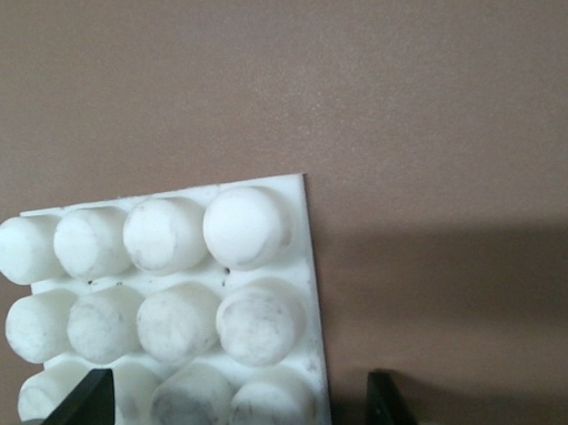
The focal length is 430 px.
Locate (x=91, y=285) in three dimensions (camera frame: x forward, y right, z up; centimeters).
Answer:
(16.8, -7.7, -2.9)

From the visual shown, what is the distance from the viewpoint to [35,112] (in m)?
0.183

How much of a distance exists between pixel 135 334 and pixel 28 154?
9.6cm

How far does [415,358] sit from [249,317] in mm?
57

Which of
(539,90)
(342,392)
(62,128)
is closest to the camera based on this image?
(539,90)

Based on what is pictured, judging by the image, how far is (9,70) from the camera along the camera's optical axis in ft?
0.612

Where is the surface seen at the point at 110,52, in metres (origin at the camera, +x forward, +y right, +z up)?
(0.170, -0.069, 0.063)

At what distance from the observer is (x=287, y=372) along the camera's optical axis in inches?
5.64

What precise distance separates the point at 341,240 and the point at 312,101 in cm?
4.8

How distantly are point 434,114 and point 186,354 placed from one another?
111 mm

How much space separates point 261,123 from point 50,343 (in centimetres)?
11.6

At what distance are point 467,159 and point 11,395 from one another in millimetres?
223

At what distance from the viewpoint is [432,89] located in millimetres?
135

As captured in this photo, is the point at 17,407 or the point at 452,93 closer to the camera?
the point at 452,93

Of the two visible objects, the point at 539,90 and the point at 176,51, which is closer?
the point at 539,90

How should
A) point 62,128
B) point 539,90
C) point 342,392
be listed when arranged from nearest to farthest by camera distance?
1. point 539,90
2. point 342,392
3. point 62,128

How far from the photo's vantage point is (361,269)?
145 mm

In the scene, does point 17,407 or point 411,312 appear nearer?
point 411,312

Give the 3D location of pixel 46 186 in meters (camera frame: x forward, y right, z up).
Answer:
(0.183, -0.103, 0.011)

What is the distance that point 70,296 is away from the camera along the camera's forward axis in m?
0.169

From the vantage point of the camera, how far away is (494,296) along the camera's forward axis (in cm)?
13.3

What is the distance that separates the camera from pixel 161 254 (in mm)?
139

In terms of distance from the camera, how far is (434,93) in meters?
0.135
